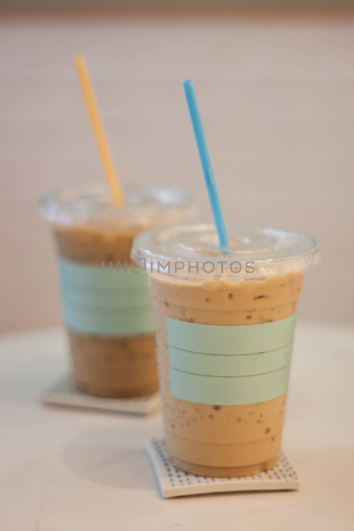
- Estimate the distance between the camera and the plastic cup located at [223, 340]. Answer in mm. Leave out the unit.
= 490
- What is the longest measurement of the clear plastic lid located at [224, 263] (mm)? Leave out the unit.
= 98
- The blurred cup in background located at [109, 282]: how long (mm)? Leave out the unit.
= 138
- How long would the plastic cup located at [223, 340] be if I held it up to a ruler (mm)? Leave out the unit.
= 131
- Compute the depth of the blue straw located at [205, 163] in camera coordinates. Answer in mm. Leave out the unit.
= 499
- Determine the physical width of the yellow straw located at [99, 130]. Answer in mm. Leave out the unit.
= 7
